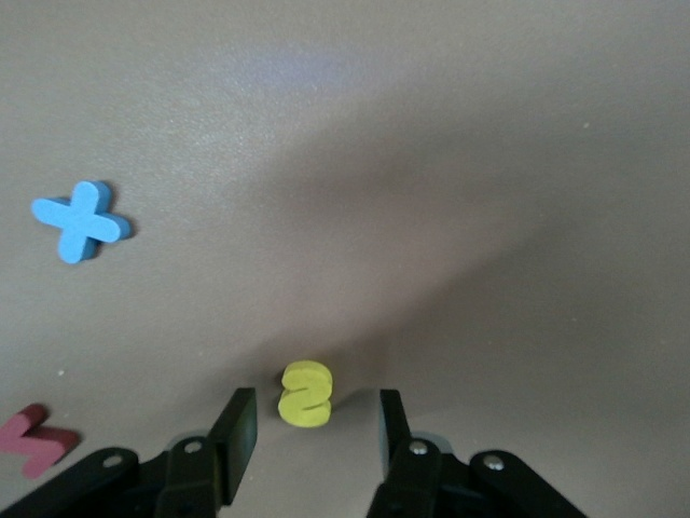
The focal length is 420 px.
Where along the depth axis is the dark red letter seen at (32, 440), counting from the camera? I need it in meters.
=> Looks like 0.161 m.
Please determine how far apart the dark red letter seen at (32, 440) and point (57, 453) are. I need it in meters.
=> About 0.010 m apart.
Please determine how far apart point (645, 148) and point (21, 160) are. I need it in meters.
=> Just about 0.222 m.
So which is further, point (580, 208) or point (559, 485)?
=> Looks like point (559, 485).
